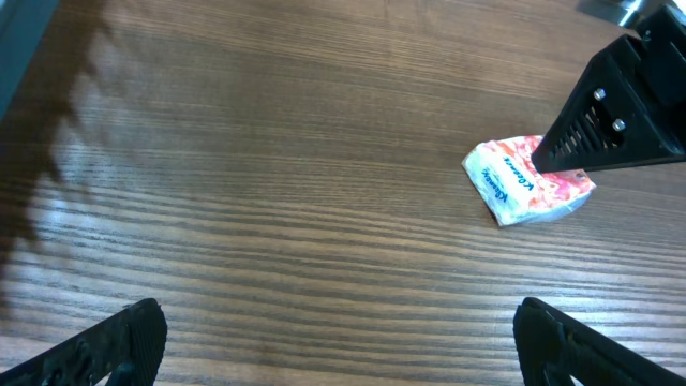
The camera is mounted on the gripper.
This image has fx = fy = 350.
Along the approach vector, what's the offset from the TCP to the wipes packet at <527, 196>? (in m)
0.127 metres
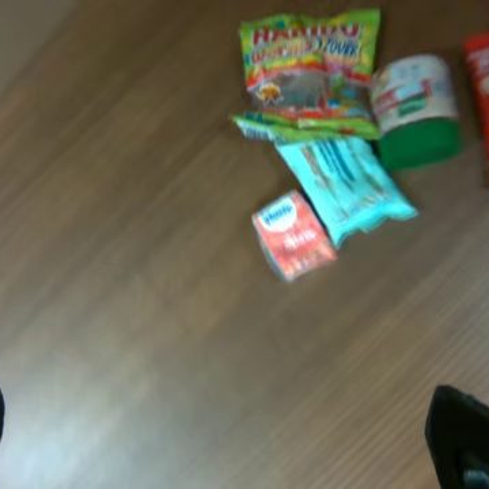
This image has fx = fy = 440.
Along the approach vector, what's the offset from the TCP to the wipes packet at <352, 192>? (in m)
0.326 metres
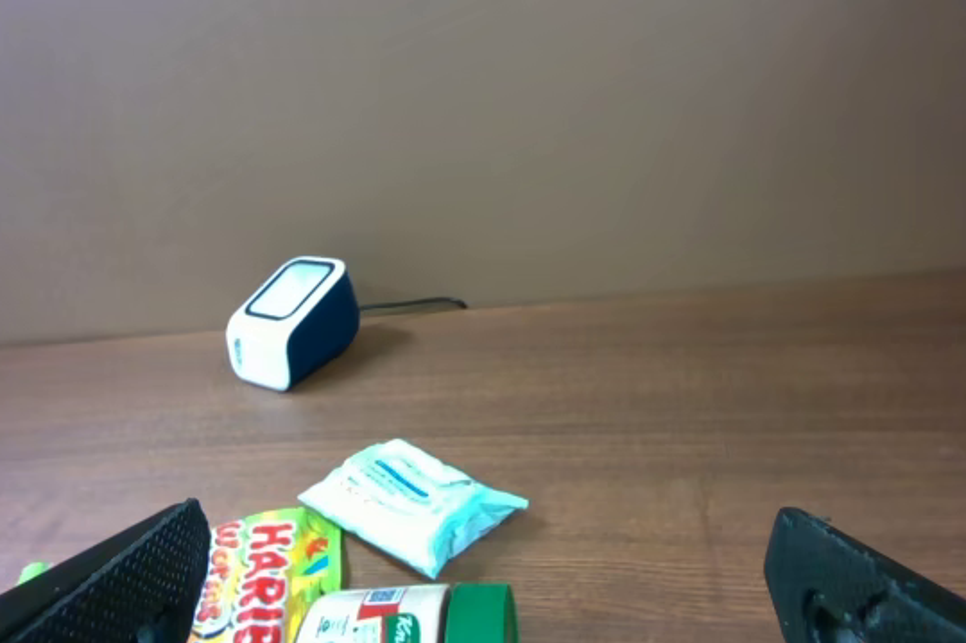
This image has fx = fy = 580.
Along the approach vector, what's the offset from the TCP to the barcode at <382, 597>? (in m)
0.094 metres
